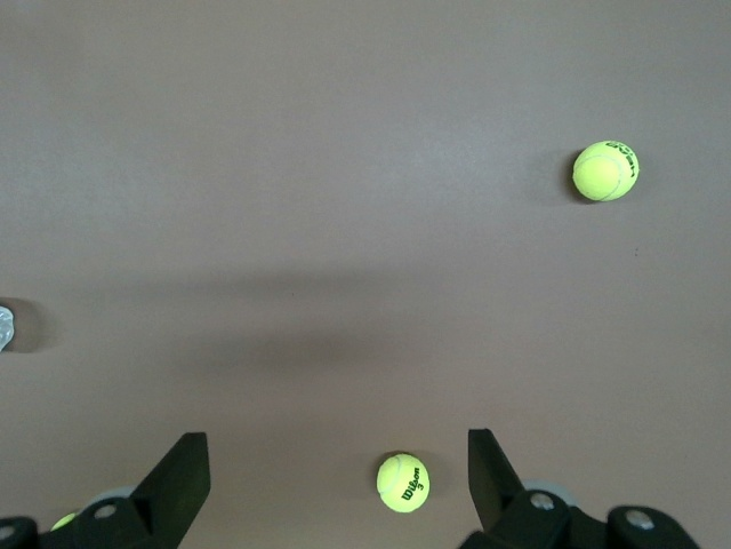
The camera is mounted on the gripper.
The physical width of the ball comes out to 6.8 cm.
